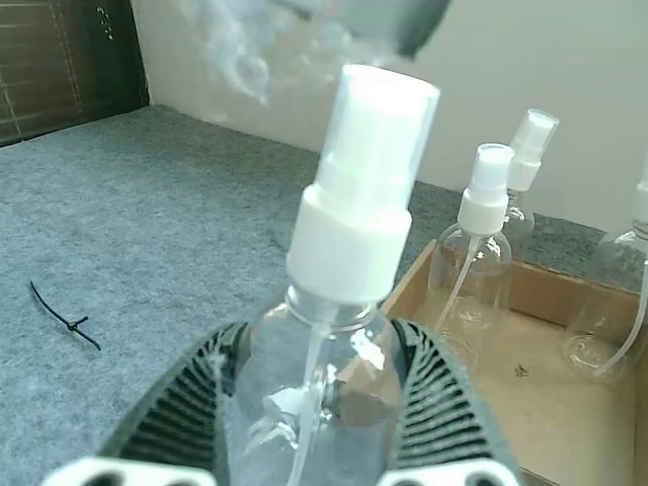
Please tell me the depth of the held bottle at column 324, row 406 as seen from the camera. It's about 10.3 cm away.
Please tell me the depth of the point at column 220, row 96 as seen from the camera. It's about 61.6 cm away.
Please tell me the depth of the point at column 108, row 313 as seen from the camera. It's about 32.1 cm away.
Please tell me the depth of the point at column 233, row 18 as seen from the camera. It's about 54.6 cm away.
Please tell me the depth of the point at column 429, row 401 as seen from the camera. It's about 9.2 cm away.
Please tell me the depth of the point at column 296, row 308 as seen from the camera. It's about 10.1 cm away.
